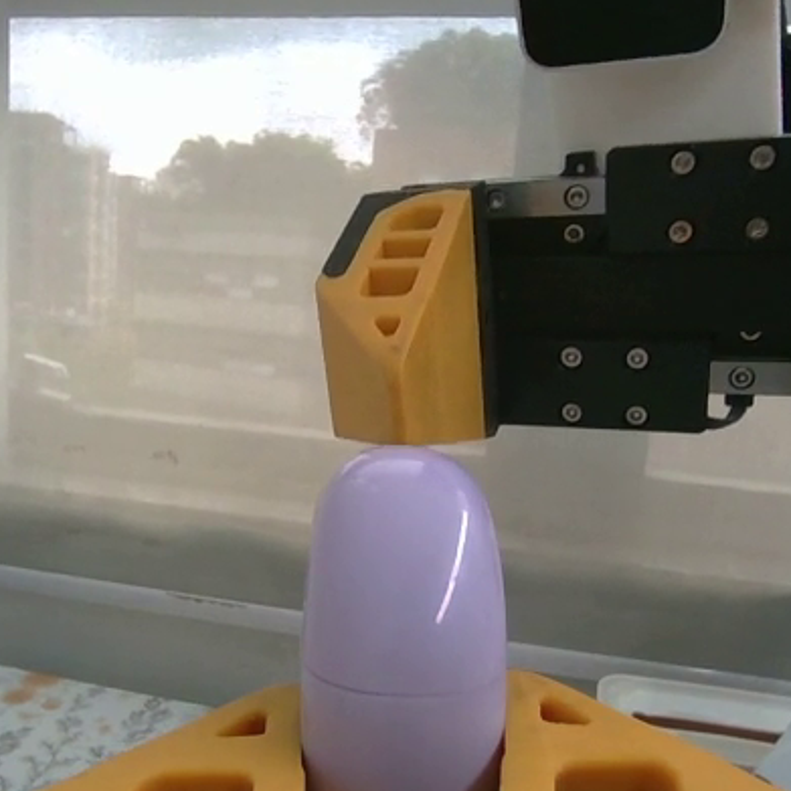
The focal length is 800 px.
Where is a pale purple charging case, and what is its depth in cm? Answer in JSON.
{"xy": [403, 652], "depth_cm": 6.9}
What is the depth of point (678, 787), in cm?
6.5
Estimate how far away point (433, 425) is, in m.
0.151
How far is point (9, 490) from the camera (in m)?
0.909
